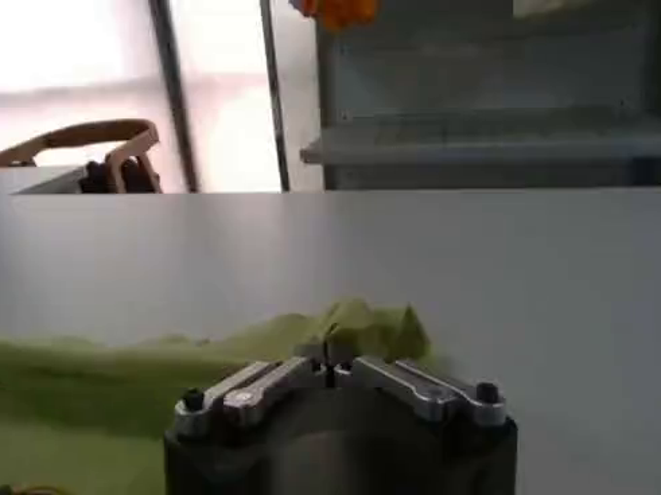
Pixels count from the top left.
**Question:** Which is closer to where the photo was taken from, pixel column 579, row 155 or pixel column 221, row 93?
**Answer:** Pixel column 579, row 155

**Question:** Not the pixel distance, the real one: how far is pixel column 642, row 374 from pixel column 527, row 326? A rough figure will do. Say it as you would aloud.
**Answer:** Seven centimetres

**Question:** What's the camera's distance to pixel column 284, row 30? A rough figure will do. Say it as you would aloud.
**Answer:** One hundred fifty-eight centimetres

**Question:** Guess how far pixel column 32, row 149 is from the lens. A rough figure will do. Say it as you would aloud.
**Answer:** One hundred seventy-five centimetres

